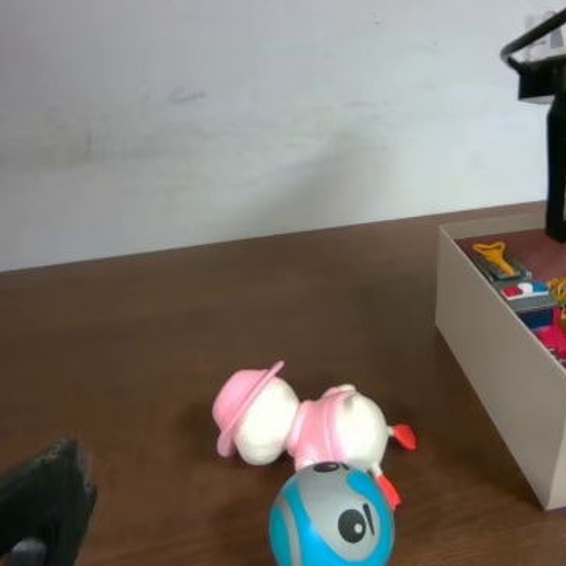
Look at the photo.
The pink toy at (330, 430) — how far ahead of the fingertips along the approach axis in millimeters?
149 mm

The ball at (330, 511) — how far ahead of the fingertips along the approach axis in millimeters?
84 mm

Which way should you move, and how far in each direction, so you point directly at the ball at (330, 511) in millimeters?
Left by 3 mm, down by 113 mm

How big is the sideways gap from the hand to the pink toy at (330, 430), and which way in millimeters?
Left by 4 mm

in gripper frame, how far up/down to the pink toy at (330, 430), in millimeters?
Down by 126 mm

